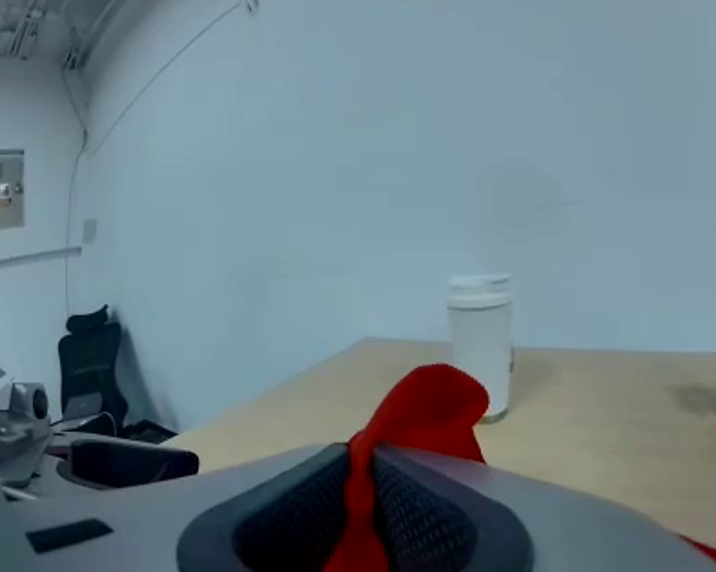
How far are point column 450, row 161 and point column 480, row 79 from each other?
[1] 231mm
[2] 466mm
1
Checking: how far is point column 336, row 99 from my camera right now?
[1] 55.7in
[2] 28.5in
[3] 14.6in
2
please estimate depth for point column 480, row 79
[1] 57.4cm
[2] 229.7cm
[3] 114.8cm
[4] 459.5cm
1
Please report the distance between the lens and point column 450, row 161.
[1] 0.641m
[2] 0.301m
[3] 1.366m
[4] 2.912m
1
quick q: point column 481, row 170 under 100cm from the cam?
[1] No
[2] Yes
2
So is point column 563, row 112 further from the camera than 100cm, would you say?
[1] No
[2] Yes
1
